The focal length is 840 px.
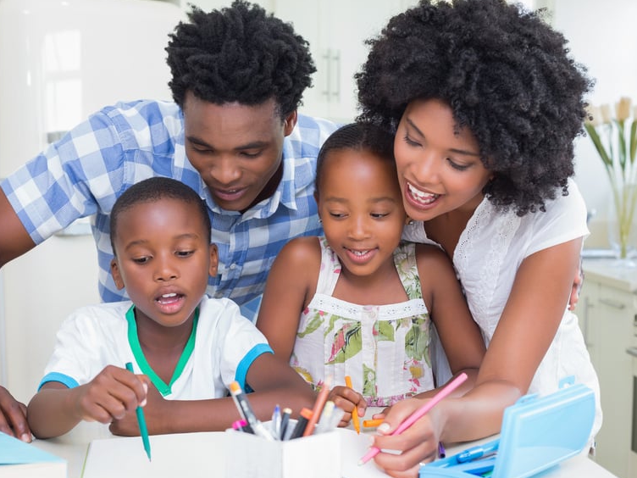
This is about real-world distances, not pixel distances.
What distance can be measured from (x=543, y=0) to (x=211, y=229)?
292 centimetres

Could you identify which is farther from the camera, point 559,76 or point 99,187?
point 99,187

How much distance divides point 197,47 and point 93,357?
0.57 meters

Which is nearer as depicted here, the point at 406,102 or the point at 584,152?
the point at 406,102

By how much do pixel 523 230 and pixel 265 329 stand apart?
0.44 meters

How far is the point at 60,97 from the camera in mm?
2533

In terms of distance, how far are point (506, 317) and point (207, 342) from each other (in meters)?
0.45

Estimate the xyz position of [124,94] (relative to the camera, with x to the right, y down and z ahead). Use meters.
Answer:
(-0.62, -0.46, 2.66)

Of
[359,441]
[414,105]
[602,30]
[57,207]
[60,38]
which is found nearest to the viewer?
[359,441]

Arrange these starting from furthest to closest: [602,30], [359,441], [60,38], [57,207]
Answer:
[602,30] → [60,38] → [57,207] → [359,441]

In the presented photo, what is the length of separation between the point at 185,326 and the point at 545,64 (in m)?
0.65

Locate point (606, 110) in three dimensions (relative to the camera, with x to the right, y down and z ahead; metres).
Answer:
(1.13, -0.51, 3.39)

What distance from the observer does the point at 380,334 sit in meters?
1.40

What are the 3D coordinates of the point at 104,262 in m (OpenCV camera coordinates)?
(-0.42, 0.05, 1.65)

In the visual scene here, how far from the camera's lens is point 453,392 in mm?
1239

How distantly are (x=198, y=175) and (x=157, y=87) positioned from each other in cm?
126

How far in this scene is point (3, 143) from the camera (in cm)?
250

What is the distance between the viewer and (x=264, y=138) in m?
1.37

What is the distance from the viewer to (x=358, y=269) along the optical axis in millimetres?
1372

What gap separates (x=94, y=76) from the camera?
2.61 m

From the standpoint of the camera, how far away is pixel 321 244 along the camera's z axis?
1.46 m

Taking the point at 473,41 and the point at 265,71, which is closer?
the point at 473,41

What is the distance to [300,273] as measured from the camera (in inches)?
55.7
